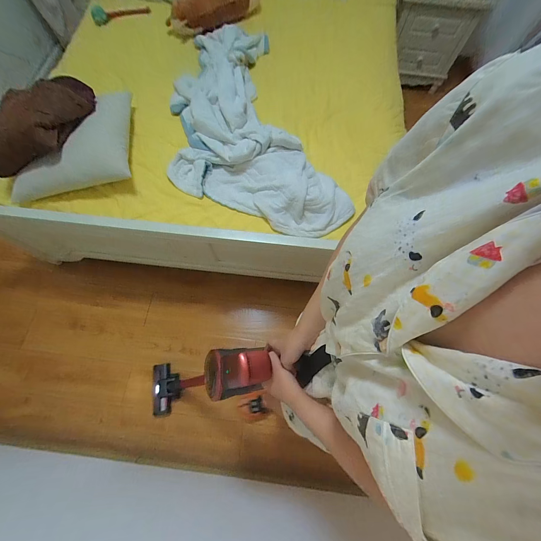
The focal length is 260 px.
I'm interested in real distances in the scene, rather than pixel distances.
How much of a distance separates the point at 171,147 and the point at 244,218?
431 mm

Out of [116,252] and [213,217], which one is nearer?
[213,217]

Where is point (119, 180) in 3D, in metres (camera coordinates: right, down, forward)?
(-0.560, -0.335, 0.986)

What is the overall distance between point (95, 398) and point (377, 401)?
141.1 centimetres

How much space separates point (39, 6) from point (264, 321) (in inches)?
97.63

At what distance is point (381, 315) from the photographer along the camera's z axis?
24.4 centimetres

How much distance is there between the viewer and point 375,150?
3.944ft

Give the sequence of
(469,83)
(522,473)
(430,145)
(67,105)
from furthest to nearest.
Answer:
(67,105) → (430,145) → (469,83) → (522,473)

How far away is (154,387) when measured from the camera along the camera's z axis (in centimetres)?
125.2

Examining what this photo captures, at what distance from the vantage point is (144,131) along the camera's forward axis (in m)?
1.113

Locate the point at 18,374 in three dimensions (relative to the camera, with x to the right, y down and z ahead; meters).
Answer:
(-1.177, 0.486, 1.237)

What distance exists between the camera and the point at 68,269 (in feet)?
4.635

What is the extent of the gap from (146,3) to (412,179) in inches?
69.41

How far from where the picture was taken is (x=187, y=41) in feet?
4.070

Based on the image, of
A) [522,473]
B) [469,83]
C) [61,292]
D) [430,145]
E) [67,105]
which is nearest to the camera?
[522,473]

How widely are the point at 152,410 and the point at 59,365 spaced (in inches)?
19.69

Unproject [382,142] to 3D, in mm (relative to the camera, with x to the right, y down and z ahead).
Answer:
(498, -572, 1183)

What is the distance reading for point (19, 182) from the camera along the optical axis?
919 mm

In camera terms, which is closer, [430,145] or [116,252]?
[430,145]

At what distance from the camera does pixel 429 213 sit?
0.218 m

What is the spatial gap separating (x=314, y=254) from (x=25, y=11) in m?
2.555

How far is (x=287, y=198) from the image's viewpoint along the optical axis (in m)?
0.940

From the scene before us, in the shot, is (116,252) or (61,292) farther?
(61,292)
